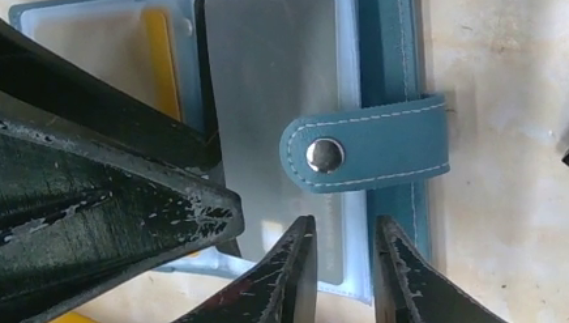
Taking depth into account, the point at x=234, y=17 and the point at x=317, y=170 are 2.3 inches apart.
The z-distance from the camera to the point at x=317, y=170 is 5.6 inches.
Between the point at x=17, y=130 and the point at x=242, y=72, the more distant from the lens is the point at x=242, y=72.
